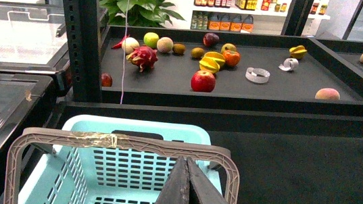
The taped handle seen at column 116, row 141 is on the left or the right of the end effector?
Left.
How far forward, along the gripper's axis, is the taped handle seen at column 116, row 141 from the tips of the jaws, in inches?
7.1in.
